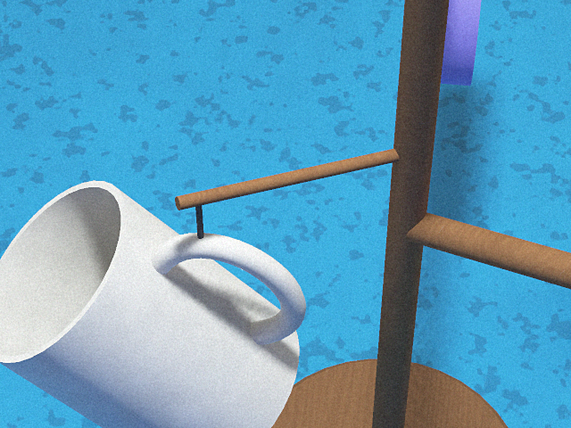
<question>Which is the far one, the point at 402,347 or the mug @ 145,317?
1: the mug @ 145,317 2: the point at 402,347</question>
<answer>2</answer>
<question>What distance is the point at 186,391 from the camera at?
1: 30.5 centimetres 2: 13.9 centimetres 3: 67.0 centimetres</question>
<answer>3</answer>
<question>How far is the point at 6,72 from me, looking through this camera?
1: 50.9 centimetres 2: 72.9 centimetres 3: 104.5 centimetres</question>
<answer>3</answer>
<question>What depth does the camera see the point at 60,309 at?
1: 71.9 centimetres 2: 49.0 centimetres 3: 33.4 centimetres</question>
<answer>1</answer>
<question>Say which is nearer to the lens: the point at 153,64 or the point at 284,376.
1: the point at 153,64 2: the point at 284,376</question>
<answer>2</answer>
